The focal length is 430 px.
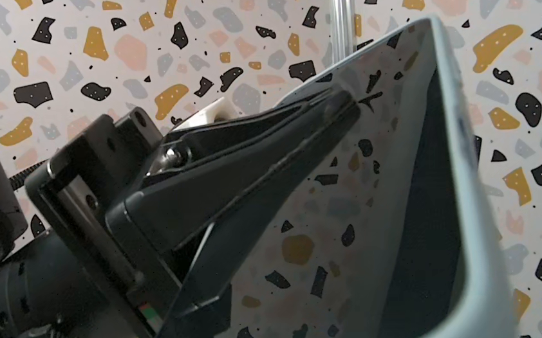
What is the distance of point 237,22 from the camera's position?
79.4cm

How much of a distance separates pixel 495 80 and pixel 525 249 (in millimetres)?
222

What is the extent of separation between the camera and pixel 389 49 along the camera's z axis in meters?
0.164

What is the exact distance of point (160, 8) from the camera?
71.9cm

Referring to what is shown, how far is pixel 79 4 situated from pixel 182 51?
19.1 centimetres

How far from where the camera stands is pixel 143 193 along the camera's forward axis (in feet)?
0.435

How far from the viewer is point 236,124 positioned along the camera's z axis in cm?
16.7

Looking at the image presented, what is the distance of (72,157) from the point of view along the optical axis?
0.460ft

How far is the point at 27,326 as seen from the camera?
15.5 cm

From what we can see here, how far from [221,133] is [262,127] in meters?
0.017

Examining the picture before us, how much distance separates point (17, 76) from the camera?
601 mm

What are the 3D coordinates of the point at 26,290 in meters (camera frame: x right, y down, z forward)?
(-0.096, 0.045, 0.155)

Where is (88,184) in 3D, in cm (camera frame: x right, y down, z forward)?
(-6.6, 0.5, 14.5)

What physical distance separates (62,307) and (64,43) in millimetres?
598

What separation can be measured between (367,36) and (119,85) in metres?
0.471

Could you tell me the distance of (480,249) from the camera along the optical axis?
71 millimetres

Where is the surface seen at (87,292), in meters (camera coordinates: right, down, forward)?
(-0.068, 0.043, 0.151)

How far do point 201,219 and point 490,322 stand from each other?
0.090 meters
